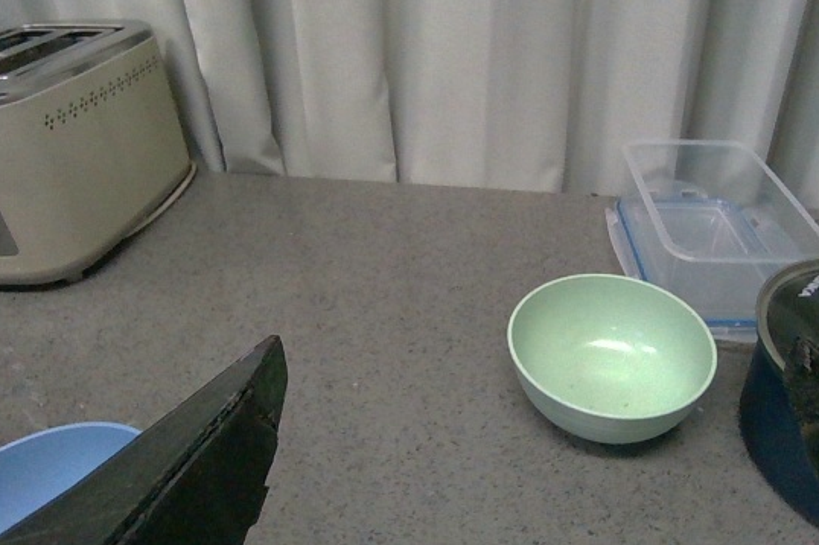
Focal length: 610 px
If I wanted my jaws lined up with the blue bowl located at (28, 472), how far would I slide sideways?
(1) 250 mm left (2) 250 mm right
1
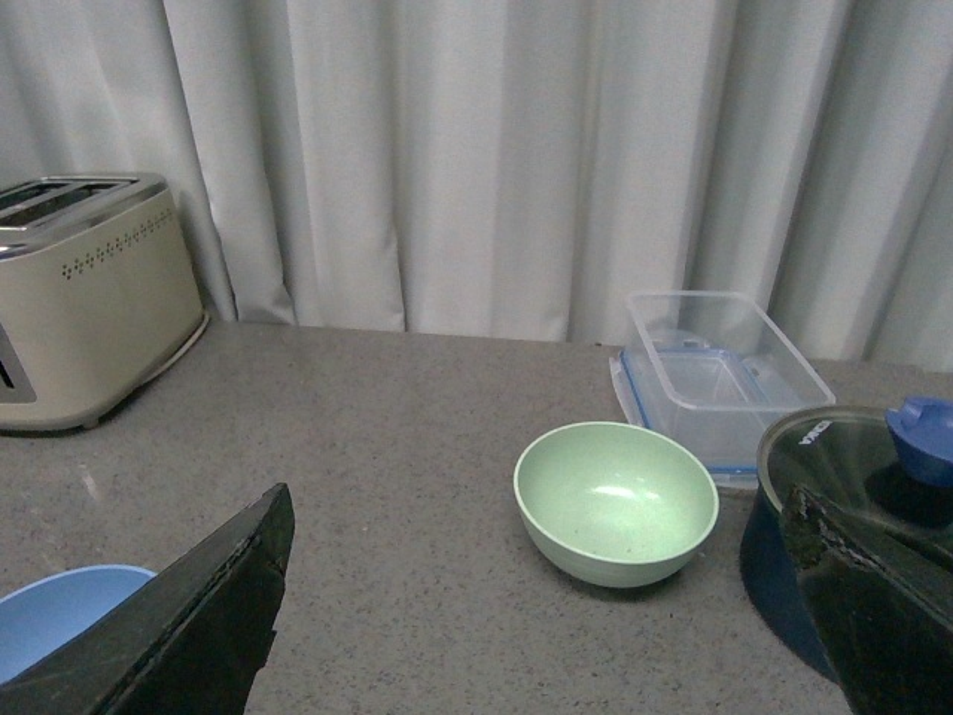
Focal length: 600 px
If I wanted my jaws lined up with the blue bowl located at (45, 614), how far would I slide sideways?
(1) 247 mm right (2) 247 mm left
2
